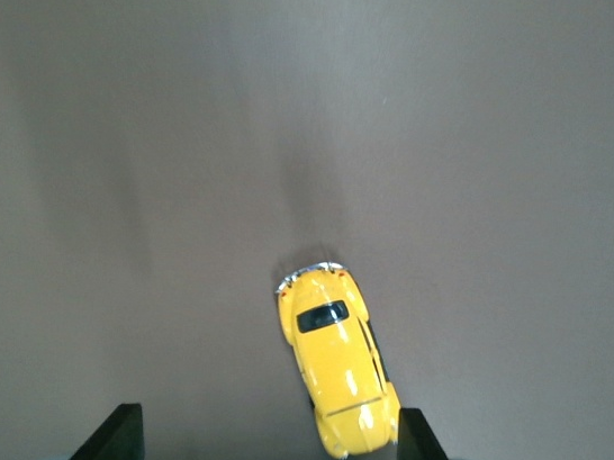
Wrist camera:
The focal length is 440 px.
remaining end effector advance to the yellow beetle car? (Unit: inches)
=> About 2.0 inches
How far across, left or right, is the yellow beetle car from the jaws? (Unit: inches)
=> 0.9 inches right
What's the image-vertical offset of the yellow beetle car from the gripper's line in the wrist camera? (Unit: inches)
=> 0.7 inches up
